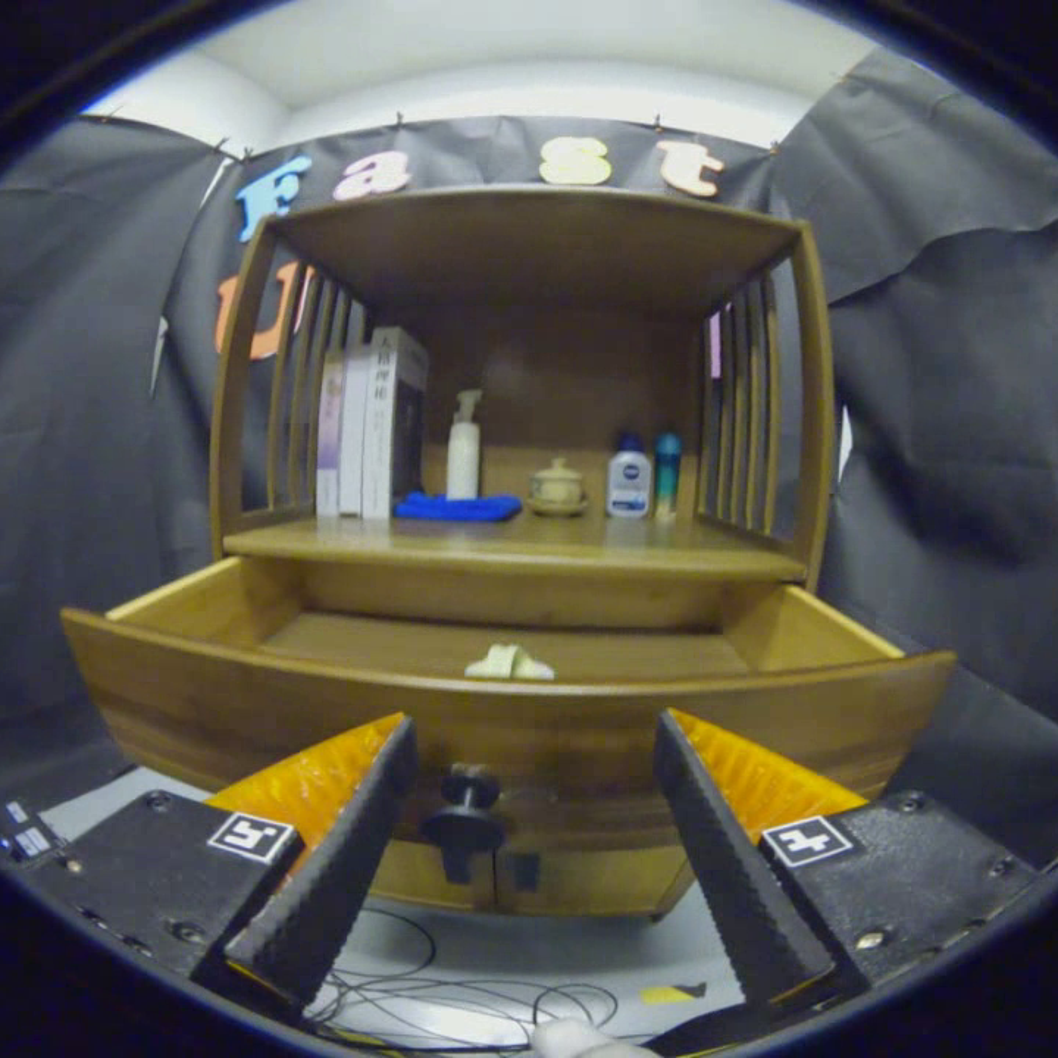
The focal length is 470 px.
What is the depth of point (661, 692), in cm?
15.5
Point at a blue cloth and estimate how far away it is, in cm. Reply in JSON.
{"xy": [492, 509], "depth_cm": 57.4}
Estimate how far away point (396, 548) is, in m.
0.386
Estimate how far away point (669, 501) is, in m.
0.681
